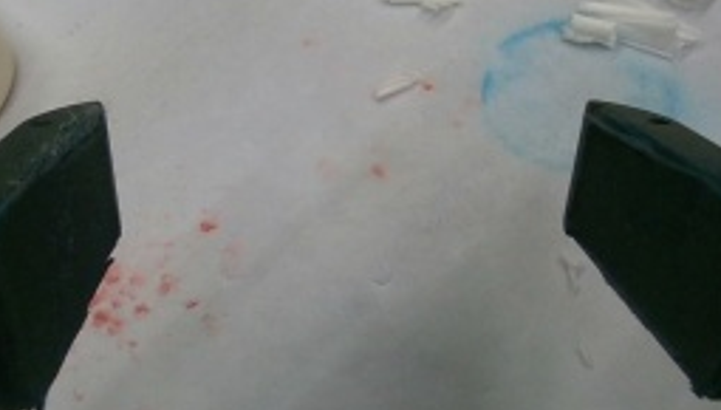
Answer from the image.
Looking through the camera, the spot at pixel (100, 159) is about 9.5 cm away.
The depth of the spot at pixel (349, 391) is 12.9 cm.
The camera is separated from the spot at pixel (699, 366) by 8.2 cm.
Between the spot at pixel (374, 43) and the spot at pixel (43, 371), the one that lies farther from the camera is the spot at pixel (374, 43).
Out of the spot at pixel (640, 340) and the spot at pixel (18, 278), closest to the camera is the spot at pixel (18, 278).
